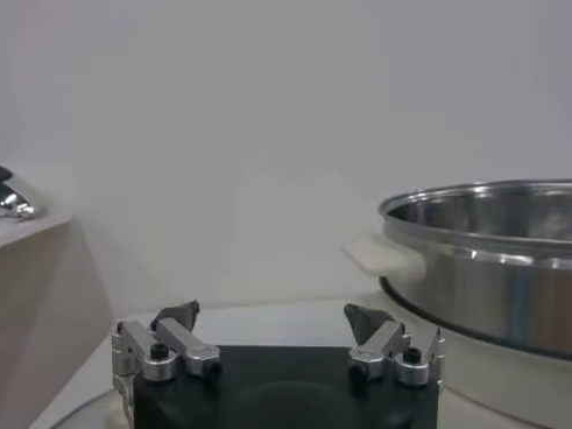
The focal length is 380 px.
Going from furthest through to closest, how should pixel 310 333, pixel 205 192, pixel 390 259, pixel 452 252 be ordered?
pixel 205 192 > pixel 310 333 > pixel 390 259 > pixel 452 252

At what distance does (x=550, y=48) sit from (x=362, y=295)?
1.629 ft

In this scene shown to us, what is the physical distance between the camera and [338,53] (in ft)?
2.023

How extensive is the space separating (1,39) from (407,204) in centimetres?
68.8

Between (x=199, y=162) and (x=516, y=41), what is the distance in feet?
1.776

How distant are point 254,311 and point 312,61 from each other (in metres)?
0.428

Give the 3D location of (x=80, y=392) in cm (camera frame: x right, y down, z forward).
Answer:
(-27.6, 23.9, 49.4)

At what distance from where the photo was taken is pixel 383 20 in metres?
0.611

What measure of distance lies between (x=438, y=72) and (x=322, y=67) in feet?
0.612

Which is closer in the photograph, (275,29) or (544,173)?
(275,29)

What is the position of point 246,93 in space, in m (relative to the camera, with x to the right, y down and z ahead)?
(-0.065, -0.197, 0.623)

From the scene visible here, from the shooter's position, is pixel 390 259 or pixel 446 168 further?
pixel 446 168

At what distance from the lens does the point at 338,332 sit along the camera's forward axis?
58.9cm

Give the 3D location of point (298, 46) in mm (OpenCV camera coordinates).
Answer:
(20, -268, 613)

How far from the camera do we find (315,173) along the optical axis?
649mm

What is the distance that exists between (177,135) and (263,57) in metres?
0.189

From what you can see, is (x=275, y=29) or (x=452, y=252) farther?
(x=275, y=29)

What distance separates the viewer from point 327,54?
0.616m

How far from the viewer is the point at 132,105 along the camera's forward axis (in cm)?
62.2

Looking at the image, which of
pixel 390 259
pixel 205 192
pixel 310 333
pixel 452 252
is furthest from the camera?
pixel 205 192

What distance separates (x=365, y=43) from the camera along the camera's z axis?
0.616 metres

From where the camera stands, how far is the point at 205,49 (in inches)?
24.01

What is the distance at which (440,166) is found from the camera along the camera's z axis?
0.656 meters
